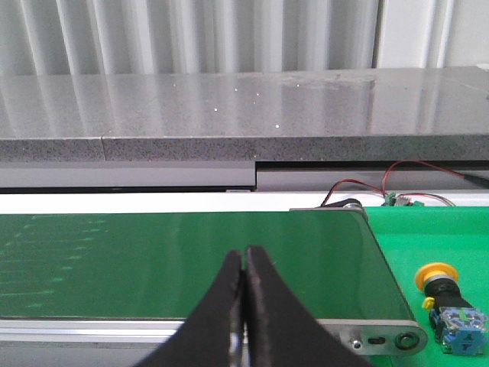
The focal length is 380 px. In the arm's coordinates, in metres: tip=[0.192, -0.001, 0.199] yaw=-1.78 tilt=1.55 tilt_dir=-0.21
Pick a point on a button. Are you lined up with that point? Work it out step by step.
Button: at (447, 293)
Where the gripper would land if lowered vertically: below the picture
Gap right in the picture ≈ 0.170 m
Gap up in the picture ≈ 0.179 m
Picture right, in the arm's axes = (cos(yaw), sin(yaw)) = (cos(-1.78), sin(-1.78)) = (-0.208, -0.978)
Picture up, in the arm's axes = (-sin(yaw), cos(yaw)) = (0.978, -0.208)
Move = gap right × picture right + gap up × picture up = 0.170 × (-0.208, -0.978) + 0.179 × (0.978, -0.208) = (0.140, -0.203) m
New position = tip + move = (0.192, -0.001) + (0.140, -0.203) = (0.332, -0.204) m
Distance to move = √(0.140² + (-0.203)²) = 0.247 m
Lined up (within 0.02 m)? 0.247 ≥ 0.02, so no
